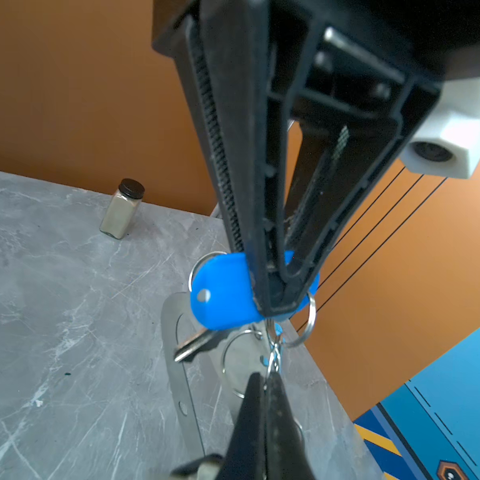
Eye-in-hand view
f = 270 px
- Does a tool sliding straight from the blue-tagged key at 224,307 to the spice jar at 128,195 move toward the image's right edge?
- No
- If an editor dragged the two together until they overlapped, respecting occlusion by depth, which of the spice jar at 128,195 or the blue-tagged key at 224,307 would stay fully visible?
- The blue-tagged key
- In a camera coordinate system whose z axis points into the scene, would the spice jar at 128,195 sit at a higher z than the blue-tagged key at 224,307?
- Yes
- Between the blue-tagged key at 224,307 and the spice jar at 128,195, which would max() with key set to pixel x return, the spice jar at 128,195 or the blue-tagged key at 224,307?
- The blue-tagged key
